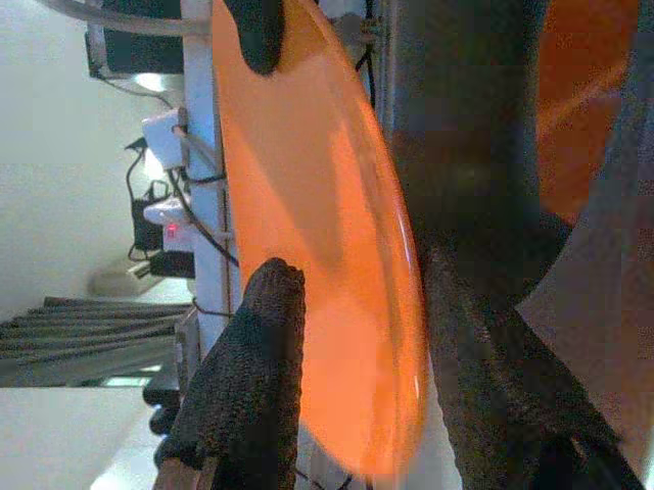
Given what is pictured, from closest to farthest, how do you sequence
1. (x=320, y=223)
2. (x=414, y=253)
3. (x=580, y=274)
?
(x=414, y=253), (x=580, y=274), (x=320, y=223)

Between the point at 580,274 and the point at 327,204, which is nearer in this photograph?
the point at 580,274

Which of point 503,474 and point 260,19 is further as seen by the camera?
point 260,19

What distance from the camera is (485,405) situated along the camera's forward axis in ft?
0.216

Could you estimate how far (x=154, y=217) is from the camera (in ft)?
1.772

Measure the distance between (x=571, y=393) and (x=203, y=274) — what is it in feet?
1.709

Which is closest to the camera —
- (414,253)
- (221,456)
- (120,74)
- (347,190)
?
(221,456)

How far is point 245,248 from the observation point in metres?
0.284

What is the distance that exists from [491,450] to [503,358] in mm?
15

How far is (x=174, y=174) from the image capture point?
0.513m

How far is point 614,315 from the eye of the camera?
0.350ft

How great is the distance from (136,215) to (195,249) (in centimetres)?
11.0

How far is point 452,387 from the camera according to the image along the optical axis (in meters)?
0.079

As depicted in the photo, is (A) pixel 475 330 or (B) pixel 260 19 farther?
(B) pixel 260 19

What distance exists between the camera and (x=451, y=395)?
8.0 cm

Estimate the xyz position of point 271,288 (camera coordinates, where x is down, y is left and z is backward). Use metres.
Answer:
(0.008, 0.012, -0.085)

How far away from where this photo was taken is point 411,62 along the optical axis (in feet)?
1.399

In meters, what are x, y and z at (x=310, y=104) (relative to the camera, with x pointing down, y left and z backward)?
(-0.054, 0.008, -0.153)

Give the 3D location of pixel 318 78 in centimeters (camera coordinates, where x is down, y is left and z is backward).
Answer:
(-5.8, 0.4, -13.9)

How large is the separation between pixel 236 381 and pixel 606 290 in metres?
0.100

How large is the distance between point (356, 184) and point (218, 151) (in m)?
0.414

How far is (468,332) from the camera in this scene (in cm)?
7.3
